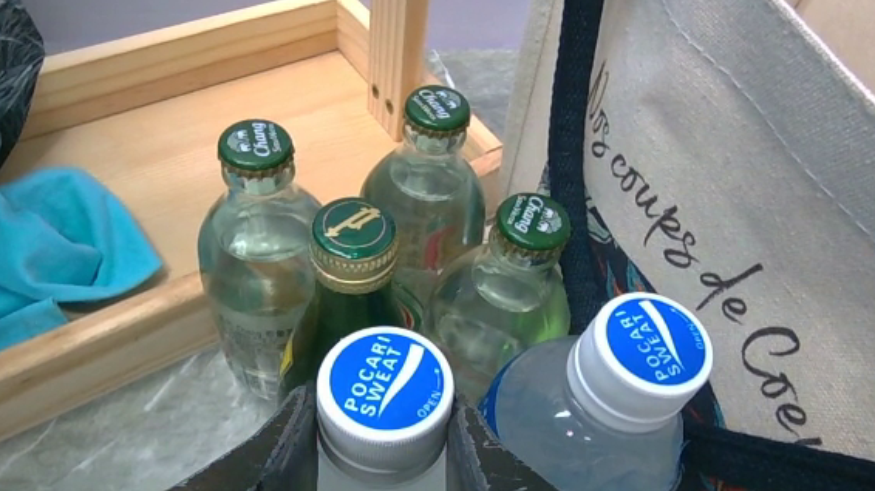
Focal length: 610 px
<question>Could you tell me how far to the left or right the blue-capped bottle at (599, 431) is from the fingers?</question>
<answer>Best guess: 5.4 centimetres to the right.</answer>
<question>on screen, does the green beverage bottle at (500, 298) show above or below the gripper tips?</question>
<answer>In the image, the green beverage bottle at (500, 298) is above the gripper tips.</answer>
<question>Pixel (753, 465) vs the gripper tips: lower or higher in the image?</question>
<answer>Pixel (753, 465) is lower in the image.</answer>
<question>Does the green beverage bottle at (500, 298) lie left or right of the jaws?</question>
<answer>Right, I think.</answer>
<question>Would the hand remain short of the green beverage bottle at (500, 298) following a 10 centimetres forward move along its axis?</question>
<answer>No</answer>
